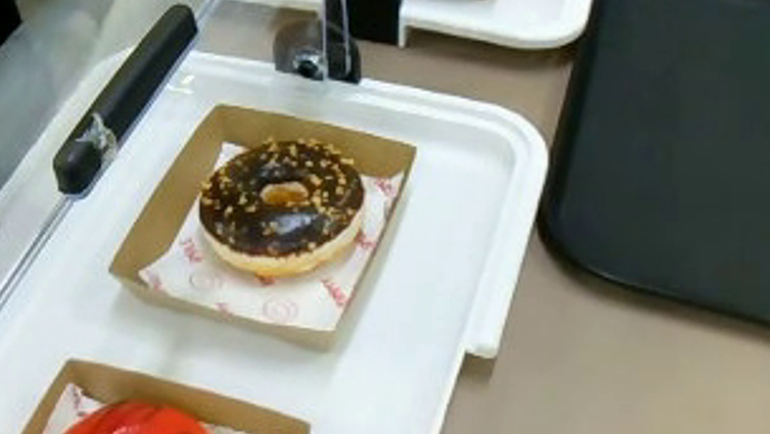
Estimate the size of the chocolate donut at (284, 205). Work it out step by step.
Real size ~ 9.0 cm
Edges: (200, 208), (362, 208)
Size in pixels = 362 - 200 = 162 px
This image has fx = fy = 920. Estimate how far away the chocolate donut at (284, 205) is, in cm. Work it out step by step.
Distance = focal length * real size / size in pixels = 920 * 9.0 / 162 = 51.1 cm
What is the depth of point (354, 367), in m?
0.468
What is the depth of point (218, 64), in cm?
61.0
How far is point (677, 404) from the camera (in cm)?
44.2
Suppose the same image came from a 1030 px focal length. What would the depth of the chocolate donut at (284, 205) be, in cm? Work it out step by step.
Distance = focal length * real size / size in pixels = 1030 * 9.0 / 162 = 57.2 cm
